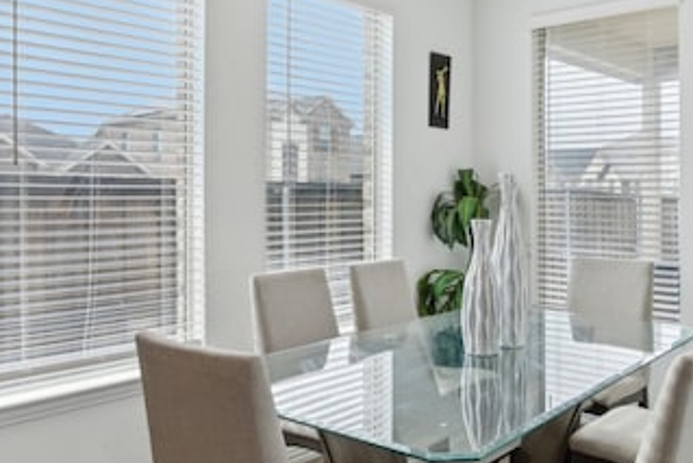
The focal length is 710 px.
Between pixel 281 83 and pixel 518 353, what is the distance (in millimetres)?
1672

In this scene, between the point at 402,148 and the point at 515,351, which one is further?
the point at 402,148

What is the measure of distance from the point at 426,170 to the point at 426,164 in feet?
0.12

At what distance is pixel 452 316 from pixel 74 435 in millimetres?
1547

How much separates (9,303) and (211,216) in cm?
83

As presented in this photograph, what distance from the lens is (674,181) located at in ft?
11.8

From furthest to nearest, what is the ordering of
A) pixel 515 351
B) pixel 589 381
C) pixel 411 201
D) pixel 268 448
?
1. pixel 411 201
2. pixel 515 351
3. pixel 589 381
4. pixel 268 448

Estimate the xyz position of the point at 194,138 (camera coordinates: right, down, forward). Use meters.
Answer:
(-0.63, -0.39, 2.99)

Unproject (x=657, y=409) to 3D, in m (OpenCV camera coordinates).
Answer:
(0.62, 0.35, 1.39)

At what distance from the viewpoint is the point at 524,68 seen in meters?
4.14

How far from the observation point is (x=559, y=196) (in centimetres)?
409

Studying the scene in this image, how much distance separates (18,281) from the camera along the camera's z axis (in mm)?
2528

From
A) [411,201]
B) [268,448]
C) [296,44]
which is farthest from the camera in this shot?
[411,201]

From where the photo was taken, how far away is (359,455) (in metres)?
2.09

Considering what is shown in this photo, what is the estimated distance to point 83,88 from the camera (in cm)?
264

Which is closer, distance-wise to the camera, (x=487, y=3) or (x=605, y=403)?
(x=605, y=403)

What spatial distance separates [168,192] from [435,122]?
178cm

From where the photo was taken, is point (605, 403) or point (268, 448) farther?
point (605, 403)

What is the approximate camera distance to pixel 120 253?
279cm

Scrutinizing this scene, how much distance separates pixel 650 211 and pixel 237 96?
2233 mm

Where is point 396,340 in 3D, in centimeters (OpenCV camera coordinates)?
(19, 40, 264)

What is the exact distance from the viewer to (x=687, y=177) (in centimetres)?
347

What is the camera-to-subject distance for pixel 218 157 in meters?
3.03
